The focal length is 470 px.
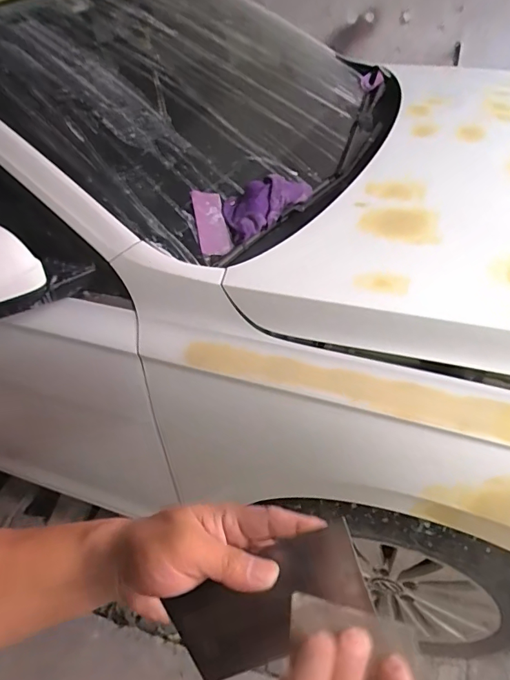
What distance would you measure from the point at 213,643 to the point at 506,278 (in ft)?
2.17

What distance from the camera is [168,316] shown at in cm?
79.1

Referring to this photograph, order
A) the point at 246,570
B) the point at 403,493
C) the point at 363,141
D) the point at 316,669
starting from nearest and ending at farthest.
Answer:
the point at 316,669
the point at 246,570
the point at 403,493
the point at 363,141

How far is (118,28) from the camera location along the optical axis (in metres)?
1.14

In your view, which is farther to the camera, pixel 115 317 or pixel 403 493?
pixel 115 317

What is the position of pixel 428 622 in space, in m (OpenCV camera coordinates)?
(0.397, 0.646, 1.072)

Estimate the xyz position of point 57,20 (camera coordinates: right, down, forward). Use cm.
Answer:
(-41.1, -66.5, 97.6)

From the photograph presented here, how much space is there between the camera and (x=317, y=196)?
100.4 centimetres

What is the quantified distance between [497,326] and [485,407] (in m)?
0.12

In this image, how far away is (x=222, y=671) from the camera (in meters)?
0.32

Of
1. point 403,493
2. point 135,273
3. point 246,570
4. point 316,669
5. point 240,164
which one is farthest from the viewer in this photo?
point 240,164

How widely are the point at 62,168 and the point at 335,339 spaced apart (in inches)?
21.63

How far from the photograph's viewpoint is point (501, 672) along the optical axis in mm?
1140

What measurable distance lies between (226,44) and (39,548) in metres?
1.55

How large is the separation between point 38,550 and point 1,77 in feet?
2.99

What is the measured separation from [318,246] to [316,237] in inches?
1.23

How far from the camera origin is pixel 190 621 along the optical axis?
31.0 centimetres

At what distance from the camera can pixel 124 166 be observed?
0.89 meters

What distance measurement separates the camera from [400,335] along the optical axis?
709mm

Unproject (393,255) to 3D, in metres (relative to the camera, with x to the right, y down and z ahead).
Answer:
(0.229, -0.139, 0.776)

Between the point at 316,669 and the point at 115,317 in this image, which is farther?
the point at 115,317

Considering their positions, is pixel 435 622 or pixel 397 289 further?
pixel 435 622

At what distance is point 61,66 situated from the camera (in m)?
0.99
